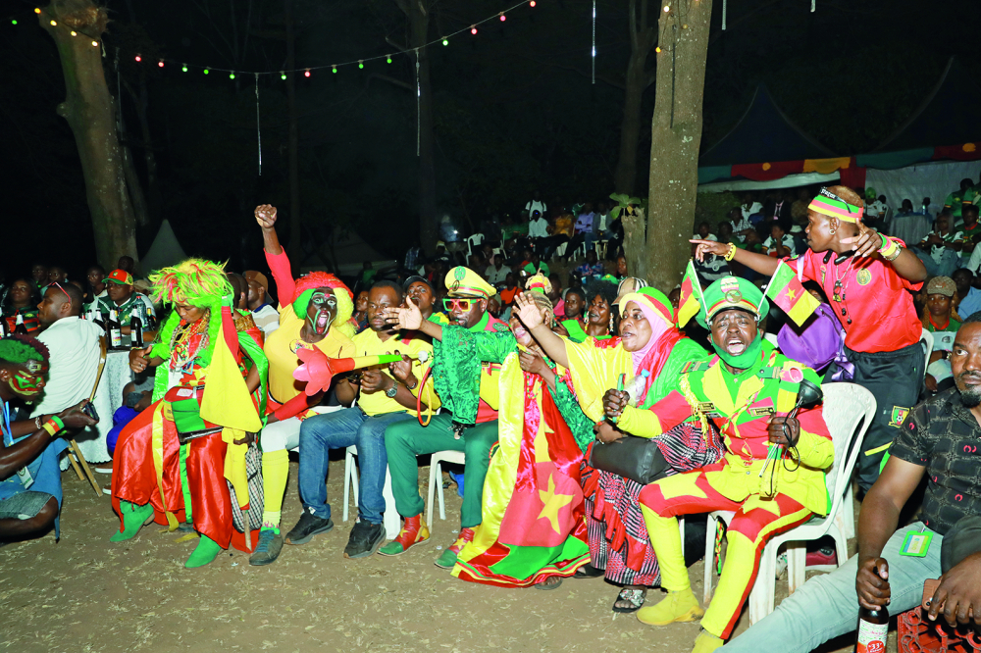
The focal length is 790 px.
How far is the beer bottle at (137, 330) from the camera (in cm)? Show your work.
Opposite edges: (135, 316), (137, 348)
Physical size: about 26.4 cm
Apparent size = sqrt((137 - 135)^2 + (348 - 316)^2) = 32 px
Distance = focal length * physical size / apparent size = 790 * 26.4 / 32 = 651.8 cm
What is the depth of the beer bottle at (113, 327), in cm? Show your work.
Opposite edges: (111, 309), (117, 349)
Physical size: about 33.3 cm
Apparent size = sqrt((117 - 111)^2 + (349 - 309)^2) = 40 px
Distance = focal length * physical size / apparent size = 790 * 33.3 / 40 = 657.7 cm
